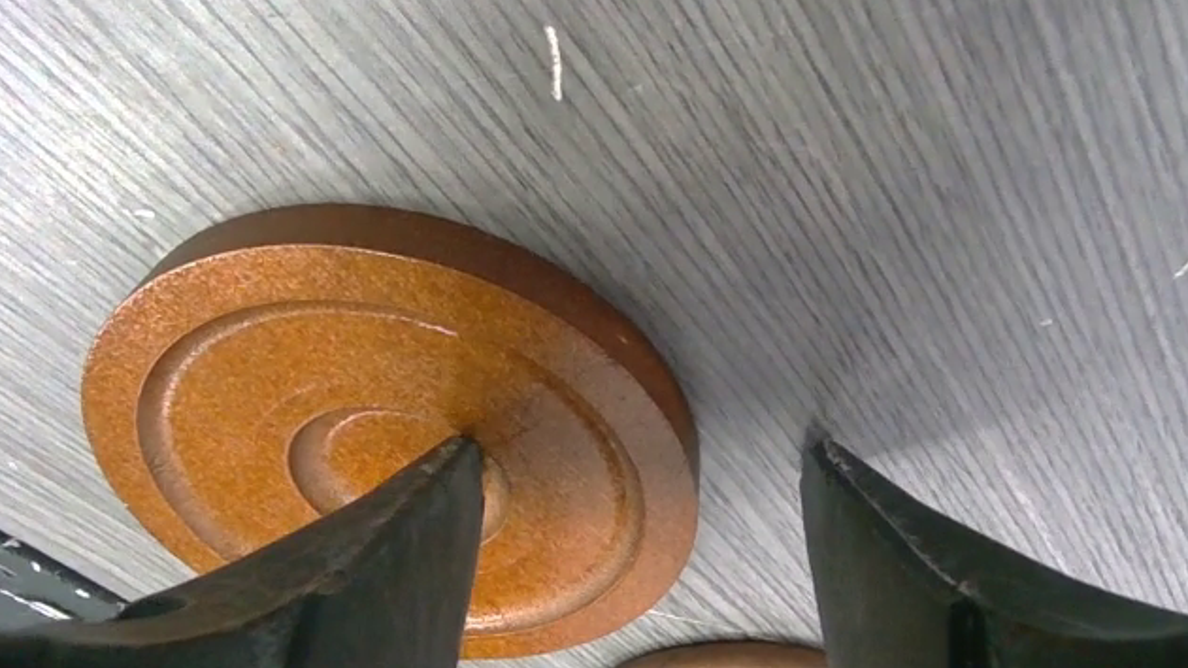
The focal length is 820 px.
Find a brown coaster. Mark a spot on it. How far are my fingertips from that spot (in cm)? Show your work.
Where the fingertips would meet: pixel (641, 456), depth ≈ 14.9 cm
Brown coaster: pixel (336, 336), depth ≈ 12.8 cm
Ahead = object depth - fingertip depth = 12.8 - 14.9 = -2.1 cm
Right of the fingertips ≈ -4.8 cm
Down from the fingertips ≈ -2.1 cm
Total distance = √(ahead² + right² + down²) = √((-2.1)² + (-4.8)² + (-2.1)²) = 5.6 cm
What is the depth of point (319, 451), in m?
0.150
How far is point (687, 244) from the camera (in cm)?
12.2
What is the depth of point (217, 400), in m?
0.140
